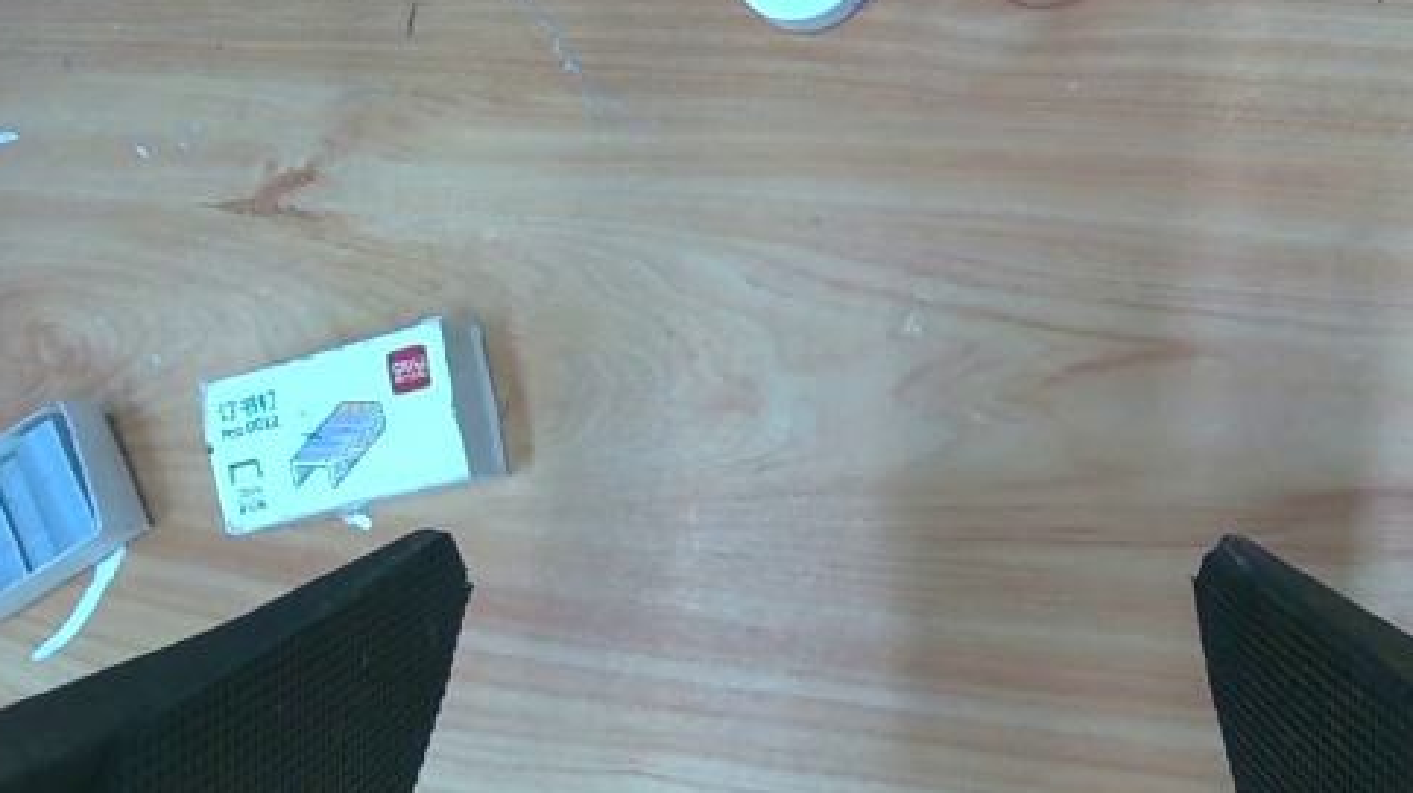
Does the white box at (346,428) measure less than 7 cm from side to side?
yes

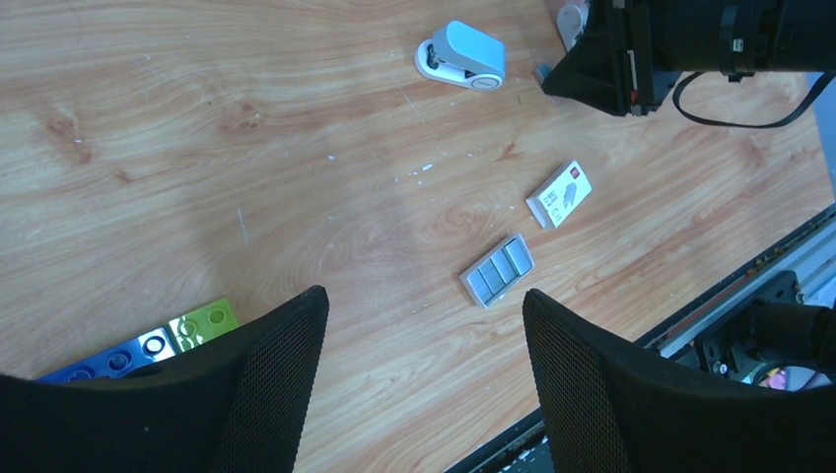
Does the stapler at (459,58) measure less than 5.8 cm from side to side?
yes

